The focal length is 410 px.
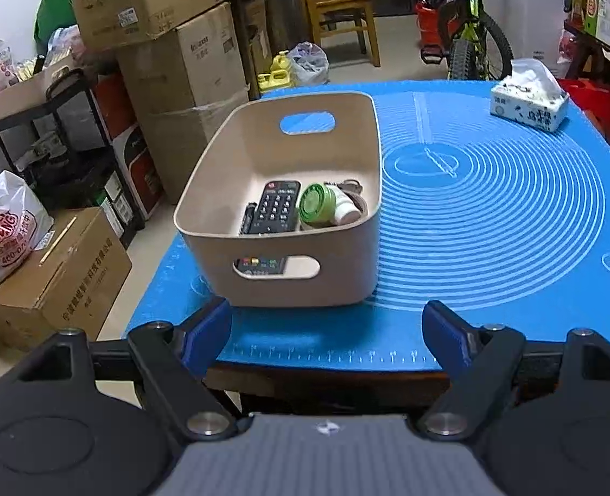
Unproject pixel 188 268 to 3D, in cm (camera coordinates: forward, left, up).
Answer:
(50.0, 14.9, -2.8)

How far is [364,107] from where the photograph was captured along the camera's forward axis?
52.7 cm

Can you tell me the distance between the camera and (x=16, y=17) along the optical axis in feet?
3.34

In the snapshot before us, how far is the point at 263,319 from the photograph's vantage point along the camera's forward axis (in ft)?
1.40

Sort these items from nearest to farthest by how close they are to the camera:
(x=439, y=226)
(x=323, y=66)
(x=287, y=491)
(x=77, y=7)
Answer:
(x=287, y=491)
(x=439, y=226)
(x=77, y=7)
(x=323, y=66)

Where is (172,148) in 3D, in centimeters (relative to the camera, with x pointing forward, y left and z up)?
(127.9, 44.9, 32.5)

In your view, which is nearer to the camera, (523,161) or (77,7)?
(523,161)

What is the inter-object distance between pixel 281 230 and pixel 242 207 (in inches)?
4.23

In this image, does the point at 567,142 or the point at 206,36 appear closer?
the point at 567,142

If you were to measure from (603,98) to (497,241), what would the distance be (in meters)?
1.01

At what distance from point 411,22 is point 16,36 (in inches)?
111.49

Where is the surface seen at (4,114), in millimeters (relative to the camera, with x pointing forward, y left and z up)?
(898, 893, 360)

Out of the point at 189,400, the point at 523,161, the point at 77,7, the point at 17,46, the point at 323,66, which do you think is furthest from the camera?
the point at 323,66

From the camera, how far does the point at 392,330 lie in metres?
0.39

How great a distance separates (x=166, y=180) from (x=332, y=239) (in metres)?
1.19

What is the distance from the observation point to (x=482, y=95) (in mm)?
733

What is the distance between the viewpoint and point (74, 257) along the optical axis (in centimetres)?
96.2

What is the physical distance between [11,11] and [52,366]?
1.61 metres

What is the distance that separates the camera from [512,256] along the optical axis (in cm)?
42.3

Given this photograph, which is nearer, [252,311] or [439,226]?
[252,311]

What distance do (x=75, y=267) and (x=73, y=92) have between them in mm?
494

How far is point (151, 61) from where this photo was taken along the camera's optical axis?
1.06m

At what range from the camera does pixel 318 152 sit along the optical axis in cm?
60.0
